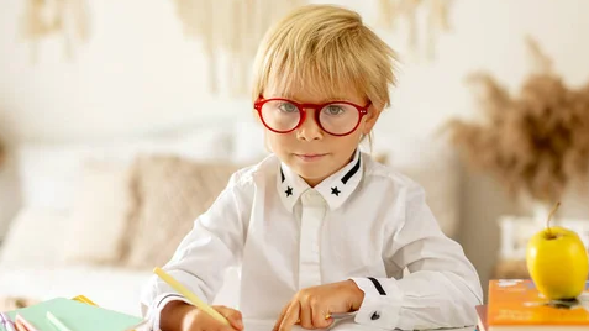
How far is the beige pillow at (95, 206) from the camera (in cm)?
295.3
